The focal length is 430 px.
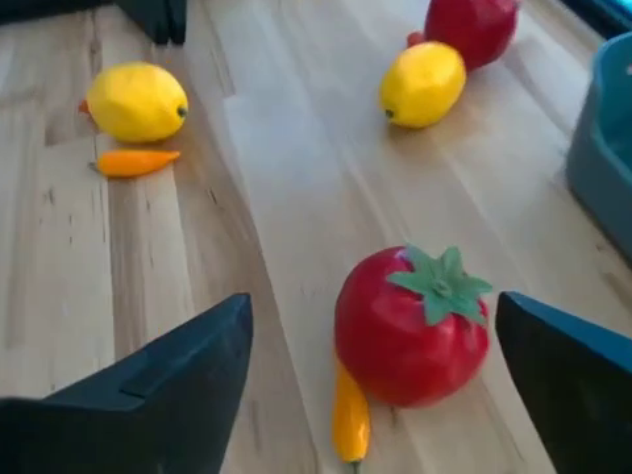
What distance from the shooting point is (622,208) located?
21.7cm

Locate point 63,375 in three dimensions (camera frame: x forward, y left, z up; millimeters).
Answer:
(226, 129, -71)

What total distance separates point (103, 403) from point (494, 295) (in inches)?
8.45

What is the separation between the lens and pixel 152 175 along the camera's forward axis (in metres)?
0.296

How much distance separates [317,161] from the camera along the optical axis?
0.959 feet

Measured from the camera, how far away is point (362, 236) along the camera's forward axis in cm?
25.7

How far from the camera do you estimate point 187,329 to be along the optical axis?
0.268ft

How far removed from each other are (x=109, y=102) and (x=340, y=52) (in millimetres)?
183

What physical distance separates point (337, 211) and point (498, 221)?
99 mm

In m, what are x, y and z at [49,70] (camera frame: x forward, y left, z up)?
(0.369, 0.223, 0.140)

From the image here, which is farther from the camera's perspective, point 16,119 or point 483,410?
point 16,119

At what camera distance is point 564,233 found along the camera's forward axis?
247 millimetres

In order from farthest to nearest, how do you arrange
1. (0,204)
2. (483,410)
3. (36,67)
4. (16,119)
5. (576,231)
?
(36,67) → (16,119) → (0,204) → (576,231) → (483,410)

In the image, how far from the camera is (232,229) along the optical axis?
0.267 metres

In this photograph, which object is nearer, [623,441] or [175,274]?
[623,441]

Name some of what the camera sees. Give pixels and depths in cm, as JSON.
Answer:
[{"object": "orange pepper", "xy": [348, 415], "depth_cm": 19.6}]

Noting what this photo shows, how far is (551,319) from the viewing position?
8.5 centimetres

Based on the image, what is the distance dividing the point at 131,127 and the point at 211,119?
0.057 meters
